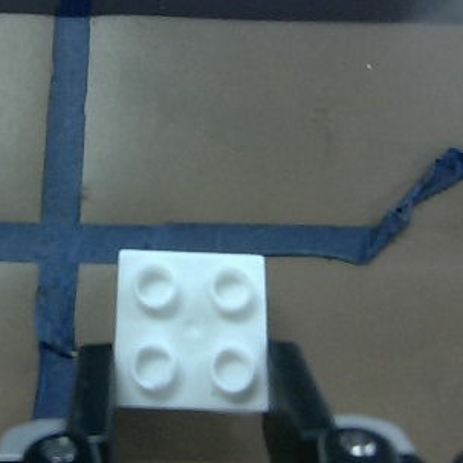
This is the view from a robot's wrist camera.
I'm curious how wide the block near [188, 346] is. Round it.
It measures about 3cm.
Compute the depth of the block near [188, 346] in camera coordinates. Round it.
14cm or so.
